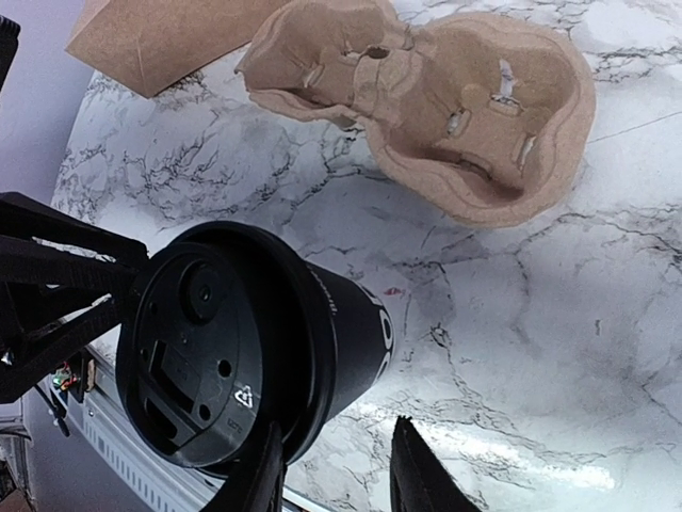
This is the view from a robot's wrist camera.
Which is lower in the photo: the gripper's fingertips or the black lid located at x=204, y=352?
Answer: The gripper's fingertips
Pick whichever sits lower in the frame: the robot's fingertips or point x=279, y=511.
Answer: Point x=279, y=511
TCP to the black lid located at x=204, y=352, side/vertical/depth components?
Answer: Left by 0.038 meters, then up by 0.019 meters, then forward by 0.015 meters
